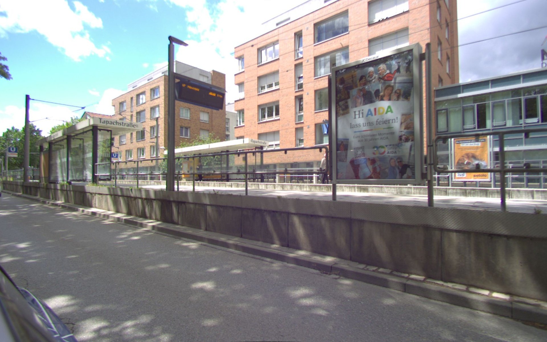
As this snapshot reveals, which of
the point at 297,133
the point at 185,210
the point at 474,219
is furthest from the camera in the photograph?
the point at 297,133

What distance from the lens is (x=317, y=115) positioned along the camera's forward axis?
23560 millimetres

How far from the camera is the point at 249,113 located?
2870 cm

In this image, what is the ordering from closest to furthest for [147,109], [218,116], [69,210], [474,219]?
[474,219] → [69,210] → [147,109] → [218,116]

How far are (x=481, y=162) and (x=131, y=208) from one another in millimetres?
9124

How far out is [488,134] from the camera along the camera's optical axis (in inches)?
131

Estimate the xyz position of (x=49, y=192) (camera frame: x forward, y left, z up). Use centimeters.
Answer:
(1607, 1241, -123)

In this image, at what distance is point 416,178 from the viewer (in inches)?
145

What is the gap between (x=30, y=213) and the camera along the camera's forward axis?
444 inches

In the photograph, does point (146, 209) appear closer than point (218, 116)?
Yes

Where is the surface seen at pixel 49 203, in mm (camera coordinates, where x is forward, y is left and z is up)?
(14484, 11197, -1631)

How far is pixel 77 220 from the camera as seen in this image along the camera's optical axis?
928cm

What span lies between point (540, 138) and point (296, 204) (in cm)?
319

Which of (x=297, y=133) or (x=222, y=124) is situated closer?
(x=297, y=133)

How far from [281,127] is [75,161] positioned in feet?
54.1

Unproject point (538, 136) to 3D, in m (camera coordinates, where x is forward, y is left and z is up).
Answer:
(3.04, -2.88, 0.35)

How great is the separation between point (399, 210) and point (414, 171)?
0.55 metres

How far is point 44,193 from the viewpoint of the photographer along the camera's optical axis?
1689 cm

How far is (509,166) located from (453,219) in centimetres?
82

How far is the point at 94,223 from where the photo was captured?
8679 mm

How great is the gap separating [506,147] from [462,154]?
41 cm

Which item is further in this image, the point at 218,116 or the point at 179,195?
the point at 218,116

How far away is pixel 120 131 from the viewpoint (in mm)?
13159
